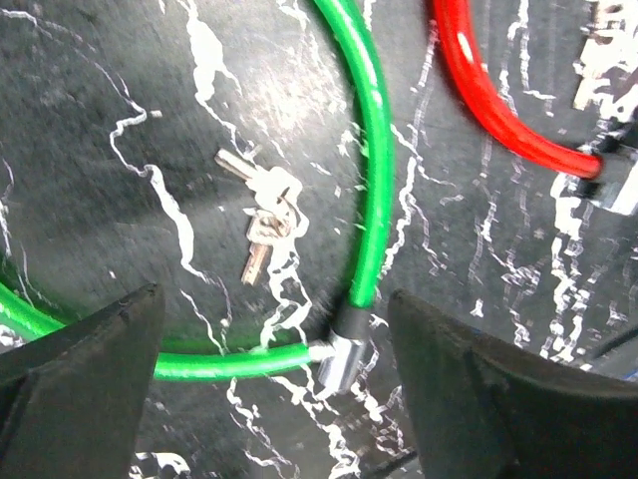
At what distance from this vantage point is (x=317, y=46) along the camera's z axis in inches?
6.78

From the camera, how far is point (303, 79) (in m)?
0.18

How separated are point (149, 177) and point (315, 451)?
0.24m

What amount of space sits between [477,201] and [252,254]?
0.441 ft

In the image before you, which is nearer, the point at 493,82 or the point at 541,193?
the point at 493,82

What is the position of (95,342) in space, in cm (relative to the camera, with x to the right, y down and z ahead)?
(-5.0, 2.3, 9.1)

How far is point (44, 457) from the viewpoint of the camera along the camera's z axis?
0.07 metres

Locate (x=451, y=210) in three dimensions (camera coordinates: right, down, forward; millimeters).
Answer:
(74, -16, 250)

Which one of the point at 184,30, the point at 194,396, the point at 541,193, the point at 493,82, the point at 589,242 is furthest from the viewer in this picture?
the point at 589,242

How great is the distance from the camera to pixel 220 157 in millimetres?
177

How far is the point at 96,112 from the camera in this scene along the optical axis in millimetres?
149

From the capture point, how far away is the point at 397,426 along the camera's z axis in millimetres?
346

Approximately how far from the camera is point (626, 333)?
43.4 cm

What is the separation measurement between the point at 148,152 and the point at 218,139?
0.03m

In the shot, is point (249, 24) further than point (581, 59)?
No

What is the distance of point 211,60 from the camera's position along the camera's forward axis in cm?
15.8

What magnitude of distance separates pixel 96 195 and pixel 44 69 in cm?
4.8

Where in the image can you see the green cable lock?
(374,148)
